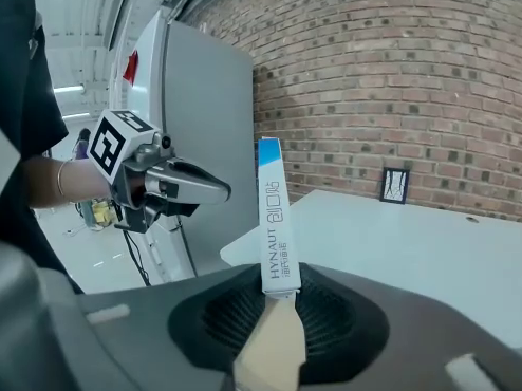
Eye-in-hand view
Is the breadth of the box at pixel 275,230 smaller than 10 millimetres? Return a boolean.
False
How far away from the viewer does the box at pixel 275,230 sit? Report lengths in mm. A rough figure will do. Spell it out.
One hundred eleven millimetres.
